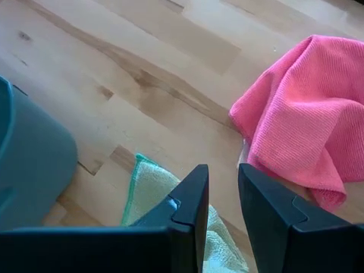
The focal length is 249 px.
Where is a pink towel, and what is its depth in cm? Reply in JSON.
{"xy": [336, 113], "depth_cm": 22.6}
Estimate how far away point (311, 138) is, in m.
0.228
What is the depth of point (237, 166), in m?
0.263
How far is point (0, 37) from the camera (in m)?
0.320
